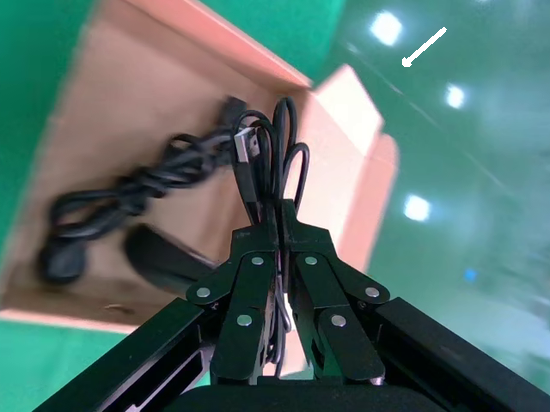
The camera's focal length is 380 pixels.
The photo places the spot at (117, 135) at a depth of 28.7 cm.
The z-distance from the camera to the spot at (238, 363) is 7.6 cm.
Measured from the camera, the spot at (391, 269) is 56.6 cm away.
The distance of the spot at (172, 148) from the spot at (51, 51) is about 10.8 cm.
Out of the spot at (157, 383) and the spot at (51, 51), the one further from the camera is the spot at (51, 51).
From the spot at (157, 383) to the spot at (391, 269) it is 52.8 cm.
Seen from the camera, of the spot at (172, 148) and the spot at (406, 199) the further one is the spot at (406, 199).
